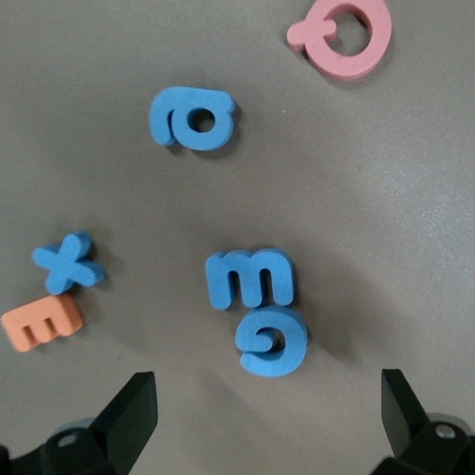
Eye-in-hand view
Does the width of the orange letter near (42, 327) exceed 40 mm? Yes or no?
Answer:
No
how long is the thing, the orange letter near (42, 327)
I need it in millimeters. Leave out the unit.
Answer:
34
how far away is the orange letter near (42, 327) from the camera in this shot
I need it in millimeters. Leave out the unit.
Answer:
172
